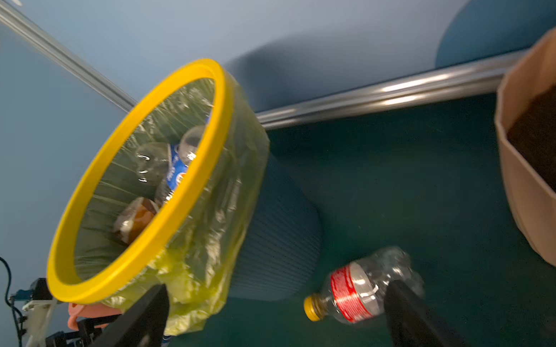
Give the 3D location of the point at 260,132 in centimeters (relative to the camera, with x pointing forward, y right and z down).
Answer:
(27.6, -2.1, -4.6)

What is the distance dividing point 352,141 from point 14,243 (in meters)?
0.784

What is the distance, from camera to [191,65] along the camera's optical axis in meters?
0.303

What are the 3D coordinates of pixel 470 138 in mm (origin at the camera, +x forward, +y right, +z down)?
(370, 290, -50)

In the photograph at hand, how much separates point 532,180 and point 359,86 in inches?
12.11

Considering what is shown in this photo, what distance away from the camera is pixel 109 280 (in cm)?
17.9

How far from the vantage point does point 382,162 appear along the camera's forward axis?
431 millimetres

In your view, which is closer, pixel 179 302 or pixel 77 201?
pixel 179 302

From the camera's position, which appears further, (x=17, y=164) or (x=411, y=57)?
(x=17, y=164)

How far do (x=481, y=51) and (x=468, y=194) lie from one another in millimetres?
189

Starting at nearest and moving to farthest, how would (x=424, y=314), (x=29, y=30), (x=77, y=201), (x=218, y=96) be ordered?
(x=424, y=314) < (x=218, y=96) < (x=77, y=201) < (x=29, y=30)

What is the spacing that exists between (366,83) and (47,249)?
810mm

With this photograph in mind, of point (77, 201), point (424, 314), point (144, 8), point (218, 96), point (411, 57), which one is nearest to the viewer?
point (424, 314)

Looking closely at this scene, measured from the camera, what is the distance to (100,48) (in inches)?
21.37

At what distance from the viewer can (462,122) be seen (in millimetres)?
387

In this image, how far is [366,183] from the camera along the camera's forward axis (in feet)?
1.410

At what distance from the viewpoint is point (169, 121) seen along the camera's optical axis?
0.373m

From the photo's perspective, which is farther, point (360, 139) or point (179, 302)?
point (360, 139)

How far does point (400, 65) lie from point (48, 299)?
0.649 metres

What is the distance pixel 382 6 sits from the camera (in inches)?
12.64

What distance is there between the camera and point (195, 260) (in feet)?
0.686

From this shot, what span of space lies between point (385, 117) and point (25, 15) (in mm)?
827

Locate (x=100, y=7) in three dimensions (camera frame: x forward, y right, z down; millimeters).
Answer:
(439, -352, -307)
